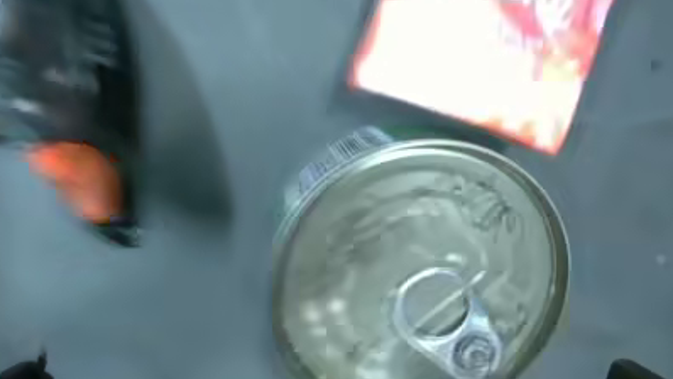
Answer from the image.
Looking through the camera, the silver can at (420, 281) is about 0.14m away.
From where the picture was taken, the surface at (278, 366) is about 0.17m away.
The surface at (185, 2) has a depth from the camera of 0.15m.
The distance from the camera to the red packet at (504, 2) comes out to 0.12m.
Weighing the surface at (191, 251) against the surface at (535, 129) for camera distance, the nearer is the surface at (535, 129).
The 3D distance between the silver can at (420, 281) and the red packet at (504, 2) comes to 0.07m.
